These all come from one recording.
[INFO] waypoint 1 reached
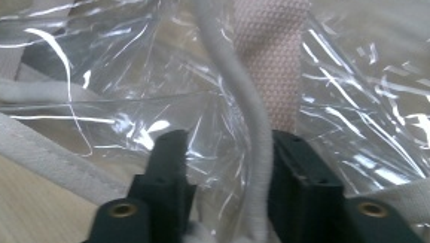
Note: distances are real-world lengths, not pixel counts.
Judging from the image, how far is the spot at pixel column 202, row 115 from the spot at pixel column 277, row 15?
The distance is about 2.2 inches.
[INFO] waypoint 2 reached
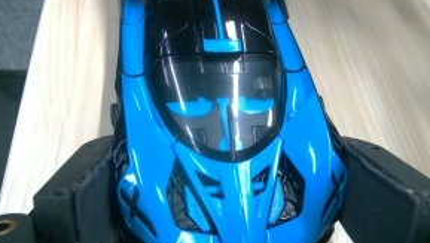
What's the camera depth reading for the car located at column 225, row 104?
I'd say 3.2 inches.
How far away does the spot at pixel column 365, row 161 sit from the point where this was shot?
Roughly 3.1 inches from the viewpoint.
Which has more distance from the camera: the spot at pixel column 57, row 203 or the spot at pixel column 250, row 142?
The spot at pixel column 250, row 142 is deeper.
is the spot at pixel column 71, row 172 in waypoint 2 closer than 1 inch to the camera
no
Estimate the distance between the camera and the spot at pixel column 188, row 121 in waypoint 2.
It's 3.2 inches away.
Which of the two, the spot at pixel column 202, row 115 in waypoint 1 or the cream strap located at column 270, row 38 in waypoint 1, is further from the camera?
The spot at pixel column 202, row 115 in waypoint 1, by depth.
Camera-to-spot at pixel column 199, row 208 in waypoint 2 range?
Depth: 3.0 inches.
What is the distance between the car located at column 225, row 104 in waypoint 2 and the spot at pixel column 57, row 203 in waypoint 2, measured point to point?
Looks like 1.8 inches.
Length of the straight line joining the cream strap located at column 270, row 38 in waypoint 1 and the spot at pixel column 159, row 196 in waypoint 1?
Roughly 3.0 inches in a straight line.
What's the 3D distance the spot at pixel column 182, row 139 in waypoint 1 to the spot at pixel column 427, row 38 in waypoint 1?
6.4 inches
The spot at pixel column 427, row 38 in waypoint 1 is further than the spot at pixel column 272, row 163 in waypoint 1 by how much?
Roughly 3.5 inches farther from the camera.
